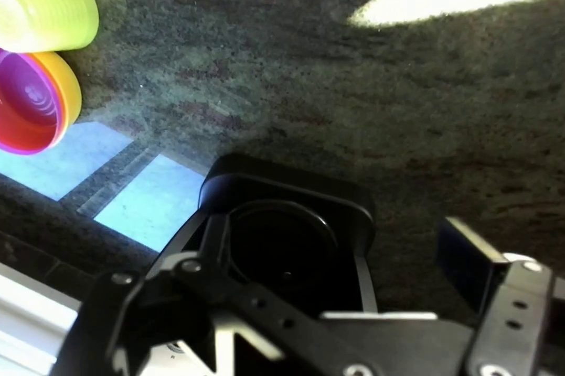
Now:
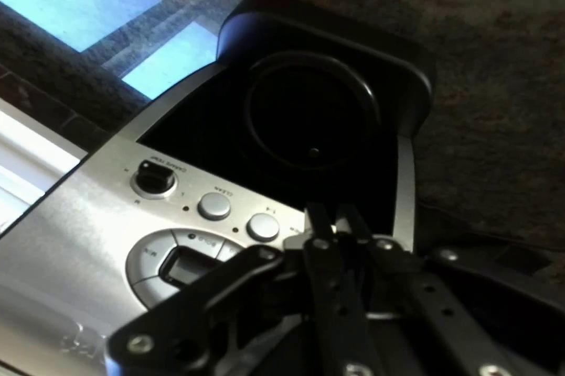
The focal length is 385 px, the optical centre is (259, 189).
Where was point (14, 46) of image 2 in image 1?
[3, 207]
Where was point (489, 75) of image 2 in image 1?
[412, 201]
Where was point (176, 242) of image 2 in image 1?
out of view
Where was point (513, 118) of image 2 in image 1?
[437, 230]
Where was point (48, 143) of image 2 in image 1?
[35, 294]
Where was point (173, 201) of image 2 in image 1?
hidden
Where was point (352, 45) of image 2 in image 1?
[307, 192]
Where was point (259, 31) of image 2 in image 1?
[233, 187]
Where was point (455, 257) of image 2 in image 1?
on the gripper
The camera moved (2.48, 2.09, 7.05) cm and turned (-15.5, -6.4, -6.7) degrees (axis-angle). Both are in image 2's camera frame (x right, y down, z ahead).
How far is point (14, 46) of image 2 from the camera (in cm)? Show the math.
Match in image 1: (3, 207)
Lens distortion: small
With the camera's turn undone = (3, 207) rotated by (15.5, 6.4, 6.7) degrees = (59, 77)
Disparity in x = 59 - 14 = 45 px
Pixels from centre = 59 - 259 = -200 px
Depth = (focal length * move right - pixels from centre * move ahead) / disparity = (385 * 2.48 - (-200) * 7.05) / 45 = (954.8 - (-1410)) / 45 = 2364.8 / 45 = 52.6 cm
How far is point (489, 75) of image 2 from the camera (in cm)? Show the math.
Match in image 1: (412, 201)
Lens distortion: small
With the camera's turn undone = (412, 201) rotated by (15.5, 6.4, 6.7) degrees = (472, 115)
Disparity in y = 115 - 75 = 40 px
Pixels from centre = 115 - 189 = -74 px
Depth = (focal length * move down - pixels from centre * move ahead) / disparity = (385 * 2.09 - (-74) * 7.05) / 40 = (804.65 - (-521.7)) / 40 = 1326.35 / 40 = 33.2 cm
